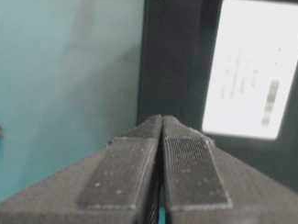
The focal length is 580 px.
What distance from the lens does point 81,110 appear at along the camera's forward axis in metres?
0.450

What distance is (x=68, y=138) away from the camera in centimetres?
42.6

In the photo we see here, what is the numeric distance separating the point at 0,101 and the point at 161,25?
21.0 centimetres

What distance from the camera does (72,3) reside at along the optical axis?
1.881 ft

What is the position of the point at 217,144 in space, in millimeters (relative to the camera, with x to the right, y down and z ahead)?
(39, 19, 332)

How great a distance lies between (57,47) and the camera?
1.687 ft

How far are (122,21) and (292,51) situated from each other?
288 mm

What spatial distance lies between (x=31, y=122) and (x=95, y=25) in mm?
145

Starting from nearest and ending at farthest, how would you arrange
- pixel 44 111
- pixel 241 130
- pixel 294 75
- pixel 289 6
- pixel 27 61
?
pixel 289 6 → pixel 294 75 → pixel 241 130 → pixel 44 111 → pixel 27 61

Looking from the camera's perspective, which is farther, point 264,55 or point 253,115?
point 253,115

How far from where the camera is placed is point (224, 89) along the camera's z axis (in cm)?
30.6

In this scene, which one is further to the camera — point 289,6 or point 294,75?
point 294,75

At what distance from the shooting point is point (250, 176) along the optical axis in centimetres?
10.5

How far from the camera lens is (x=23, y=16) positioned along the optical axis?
55.0cm

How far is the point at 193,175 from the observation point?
10.6 centimetres

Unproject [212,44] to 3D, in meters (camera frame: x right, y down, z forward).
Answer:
(0.031, -0.033, 0.289)

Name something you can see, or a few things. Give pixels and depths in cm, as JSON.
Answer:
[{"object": "labelled end wall", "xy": [178, 3], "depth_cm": 27.7}]

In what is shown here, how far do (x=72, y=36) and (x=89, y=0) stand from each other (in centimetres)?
6.7
